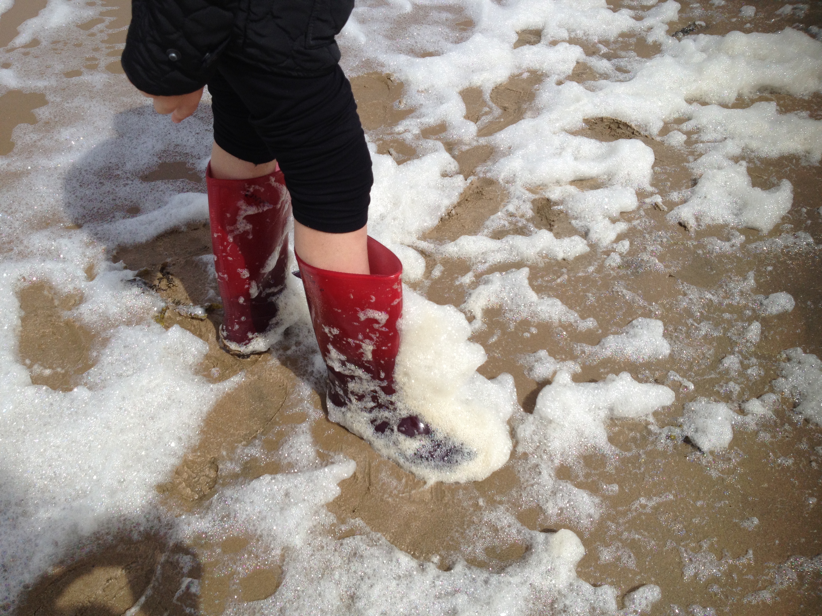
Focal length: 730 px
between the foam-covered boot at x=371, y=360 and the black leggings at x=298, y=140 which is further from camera the foam-covered boot
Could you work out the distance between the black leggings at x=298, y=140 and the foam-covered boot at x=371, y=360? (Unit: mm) 295mm
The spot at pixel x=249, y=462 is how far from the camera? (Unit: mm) 931mm
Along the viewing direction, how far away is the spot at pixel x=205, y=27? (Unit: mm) 608mm
